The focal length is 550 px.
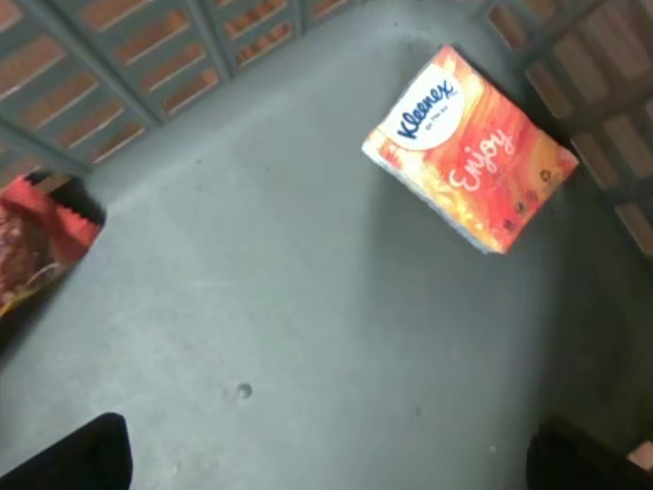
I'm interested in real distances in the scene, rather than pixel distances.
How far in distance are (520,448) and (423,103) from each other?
0.158 m

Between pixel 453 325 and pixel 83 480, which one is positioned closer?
pixel 83 480

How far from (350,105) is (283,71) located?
33mm

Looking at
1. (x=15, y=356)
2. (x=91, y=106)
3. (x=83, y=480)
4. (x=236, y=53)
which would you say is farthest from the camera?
(x=15, y=356)

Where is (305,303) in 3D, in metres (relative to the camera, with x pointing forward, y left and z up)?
(0.243, 0.009, -0.026)

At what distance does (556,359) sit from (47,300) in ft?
0.746

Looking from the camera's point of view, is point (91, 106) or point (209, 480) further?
point (209, 480)

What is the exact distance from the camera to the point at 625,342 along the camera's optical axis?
246mm

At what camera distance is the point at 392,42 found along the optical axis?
0.247m

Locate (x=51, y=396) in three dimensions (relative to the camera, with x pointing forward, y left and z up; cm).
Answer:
(23.7, 12.0, -6.6)

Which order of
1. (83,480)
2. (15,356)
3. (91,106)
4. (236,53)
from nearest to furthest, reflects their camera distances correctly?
(83,480)
(91,106)
(236,53)
(15,356)

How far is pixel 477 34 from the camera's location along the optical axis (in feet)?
0.796

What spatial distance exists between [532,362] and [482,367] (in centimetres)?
2.3

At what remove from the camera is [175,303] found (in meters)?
0.240

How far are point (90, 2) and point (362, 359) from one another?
17.1cm

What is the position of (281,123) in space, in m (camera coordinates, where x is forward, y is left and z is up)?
(0.244, 0.020, 0.054)

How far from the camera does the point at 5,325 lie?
9.29 inches

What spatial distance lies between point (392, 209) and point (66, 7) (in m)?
0.150

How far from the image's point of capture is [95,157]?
218 mm

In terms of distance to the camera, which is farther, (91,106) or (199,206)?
(199,206)

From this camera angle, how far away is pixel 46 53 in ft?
0.488

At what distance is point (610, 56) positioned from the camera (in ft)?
0.620

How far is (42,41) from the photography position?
145 millimetres
